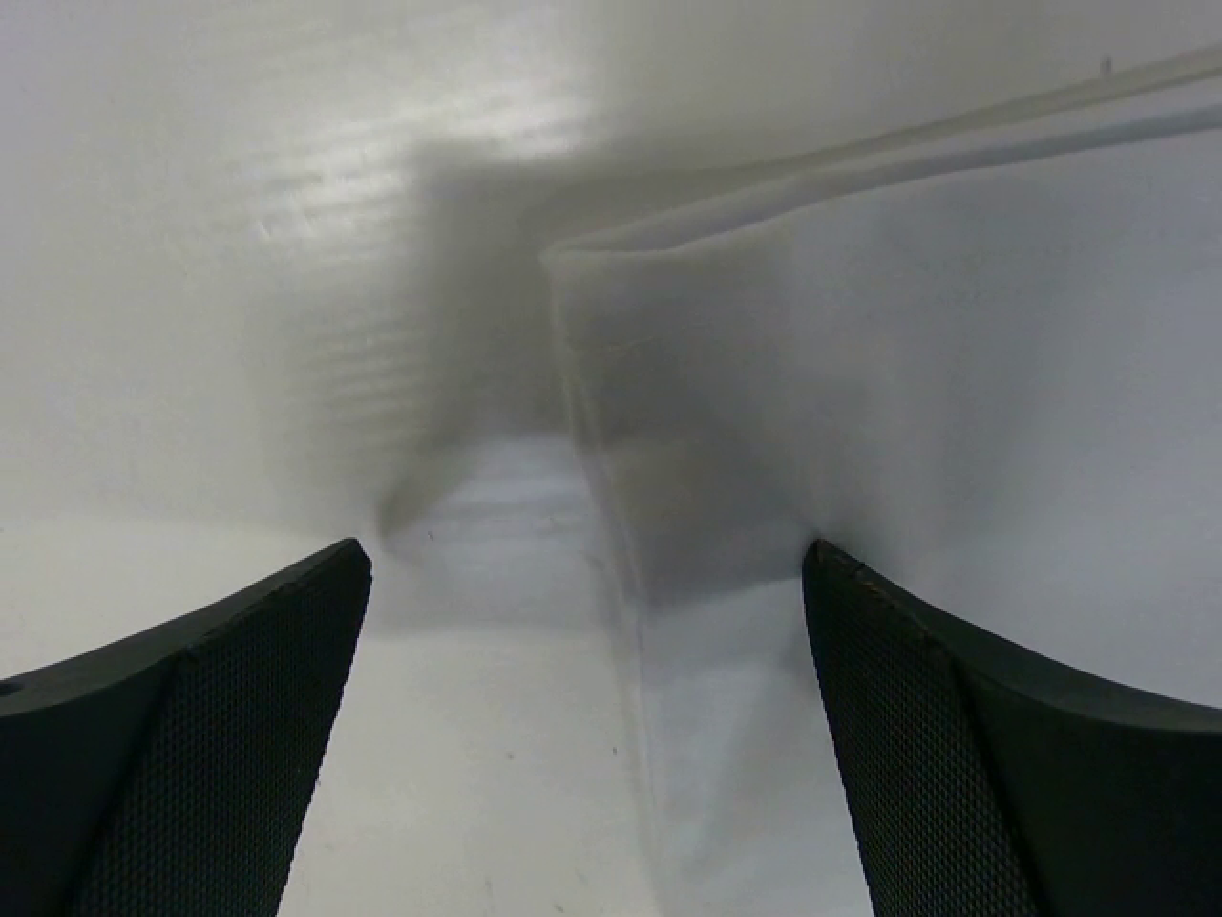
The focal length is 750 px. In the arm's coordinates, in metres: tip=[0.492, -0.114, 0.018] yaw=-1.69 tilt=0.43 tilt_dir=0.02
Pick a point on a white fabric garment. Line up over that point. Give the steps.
White fabric garment: at (936, 358)
Where the gripper would land: (582, 540)
Error right in the picture ≈ 0.062 m
Error up in the picture ≈ 0.041 m
Picture right, in the arm's axes = (cos(yaw), sin(yaw)) = (cos(-1.69), sin(-1.69)) = (-0.119, -0.993)
Picture up, in the arm's axes = (-sin(yaw), cos(yaw)) = (0.993, -0.119)
Move = error right × picture right + error up × picture up = 0.062 × (-0.119, -0.993) + 0.041 × (0.993, -0.119) = (0.033, -0.066) m
Target = tip + move = (0.492, -0.114) + (0.033, -0.066) = (0.525, -0.180) m
Length of the move = √(0.033² + (-0.066)²) = 0.074 m
Already lined up (within 0.02 m)? 0.074 ≥ 0.02, so no
